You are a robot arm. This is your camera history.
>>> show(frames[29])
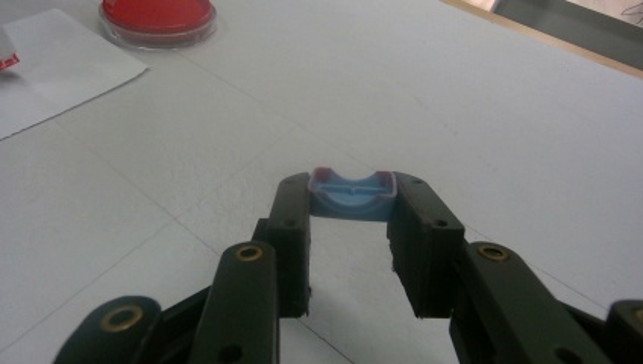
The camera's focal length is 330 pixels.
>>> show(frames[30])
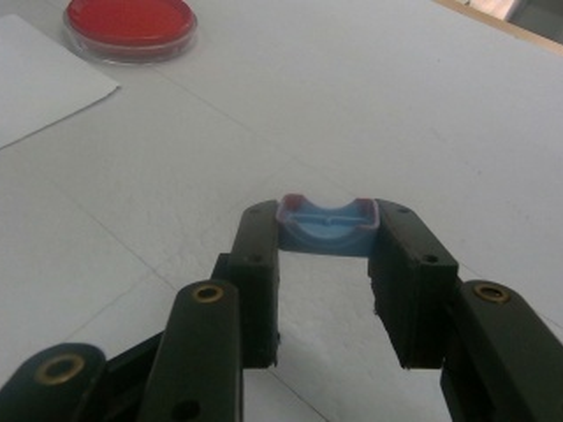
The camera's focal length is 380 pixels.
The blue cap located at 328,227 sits 84 mm from the camera.
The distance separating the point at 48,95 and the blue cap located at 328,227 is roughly 188 mm.
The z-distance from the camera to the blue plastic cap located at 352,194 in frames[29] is 86 mm.
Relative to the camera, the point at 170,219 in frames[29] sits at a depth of 150 mm.
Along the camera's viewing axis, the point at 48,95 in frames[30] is 202 mm out.
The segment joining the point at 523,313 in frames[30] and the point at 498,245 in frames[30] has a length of 137 mm.
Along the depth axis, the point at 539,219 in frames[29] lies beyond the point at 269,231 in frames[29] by 115 mm.
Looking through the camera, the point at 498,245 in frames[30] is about 182 mm away.
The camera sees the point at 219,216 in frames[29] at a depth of 154 mm.
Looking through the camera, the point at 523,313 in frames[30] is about 62 mm away.
